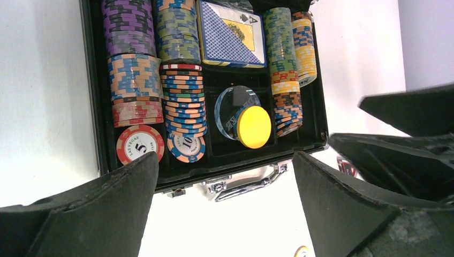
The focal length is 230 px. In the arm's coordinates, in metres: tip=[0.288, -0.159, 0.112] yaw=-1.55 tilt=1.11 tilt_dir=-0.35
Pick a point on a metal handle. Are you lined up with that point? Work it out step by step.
Metal handle: at (248, 187)
Spot straight below the gripper: (178, 156)
Gap right in the picture ≈ 0.101 m
Gap up in the picture ≈ -0.039 m
Picture right, in the arm's axes = (cos(yaw), sin(yaw)) = (cos(-1.55), sin(-1.55)) = (0.021, -1.000)
Picture up, in the arm's axes = (-sin(yaw), cos(yaw)) = (1.000, 0.021)
Move = gap right × picture right + gap up × picture up = 0.101 × (0.021, -1.000) + (-0.039) × (1.000, 0.021) = (-0.037, -0.102) m
Target = tip + move = (0.288, -0.159) + (-0.037, -0.102) = (0.251, -0.261) m
Length of the move = √((-0.037)² + (-0.102)²) = 0.109 m
Lined up (within 0.02 m)? 0.109 ≥ 0.02, so no
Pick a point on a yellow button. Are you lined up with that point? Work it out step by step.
Yellow button: at (254, 120)
Spot straight below the gripper: (178, 156)
Gap right in the picture ≈ 0.094 m
Gap up in the picture ≈ 0.040 m
Picture right, in the arm's axes = (cos(yaw), sin(yaw)) = (cos(-1.55), sin(-1.55)) = (0.021, -1.000)
Picture up, in the arm's axes = (-sin(yaw), cos(yaw)) = (1.000, 0.021)
Move = gap right × picture right + gap up × picture up = 0.094 × (0.021, -1.000) + 0.040 × (1.000, 0.021) = (0.042, -0.093) m
Target = tip + move = (0.288, -0.159) + (0.042, -0.093) = (0.330, -0.252) m
Length of the move = √(0.042² + (-0.093)²) = 0.102 m
Lined up (within 0.02 m)? 0.102 ≥ 0.02, so no
